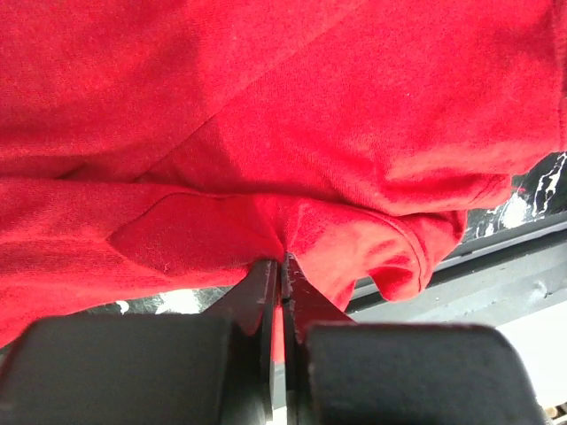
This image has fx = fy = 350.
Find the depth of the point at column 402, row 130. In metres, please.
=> 0.161m
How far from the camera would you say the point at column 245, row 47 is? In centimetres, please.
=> 12.7cm
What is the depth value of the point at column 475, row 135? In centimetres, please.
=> 16.1cm
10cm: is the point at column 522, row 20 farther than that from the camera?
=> yes
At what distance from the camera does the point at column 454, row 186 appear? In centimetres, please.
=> 19.0cm
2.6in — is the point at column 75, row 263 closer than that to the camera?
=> no
